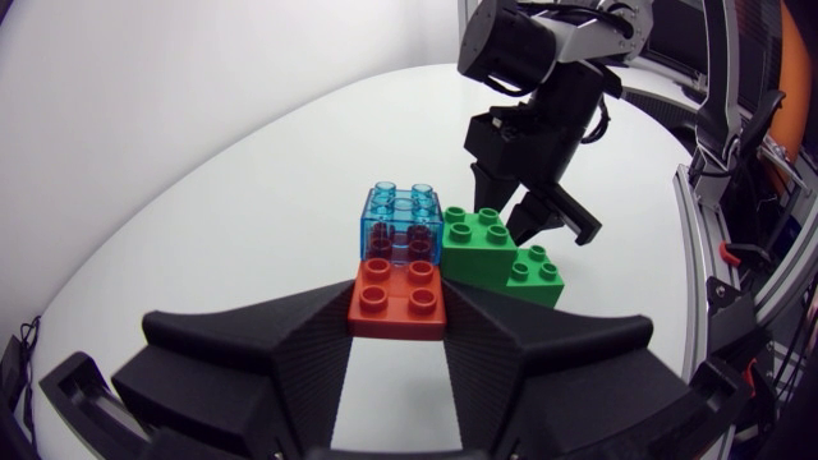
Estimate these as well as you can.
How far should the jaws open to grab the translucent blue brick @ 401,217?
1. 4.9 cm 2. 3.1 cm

2

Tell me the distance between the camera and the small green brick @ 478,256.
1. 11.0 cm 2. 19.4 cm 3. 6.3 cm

1

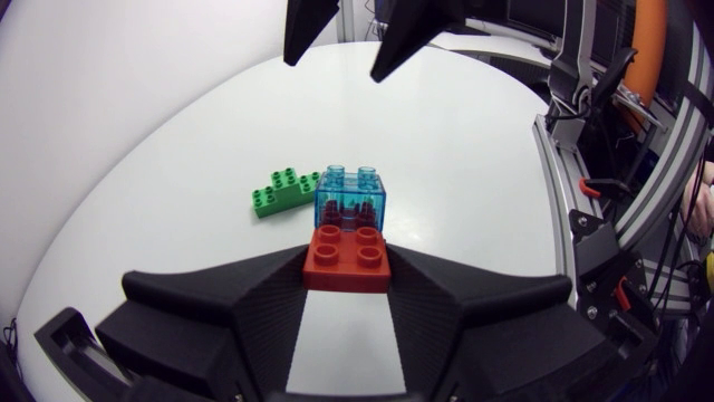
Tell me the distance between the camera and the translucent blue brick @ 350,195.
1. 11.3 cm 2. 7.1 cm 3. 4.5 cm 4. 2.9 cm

1

